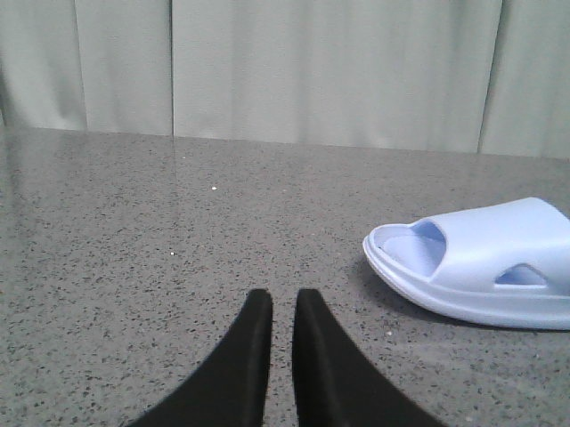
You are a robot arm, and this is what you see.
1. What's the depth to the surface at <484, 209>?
~31.5 cm.
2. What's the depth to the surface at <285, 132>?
~62.3 cm.
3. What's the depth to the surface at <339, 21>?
~57.0 cm.
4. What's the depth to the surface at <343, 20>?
~56.9 cm.
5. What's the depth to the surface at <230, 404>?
~6.5 cm.
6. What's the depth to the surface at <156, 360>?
~22.6 cm.
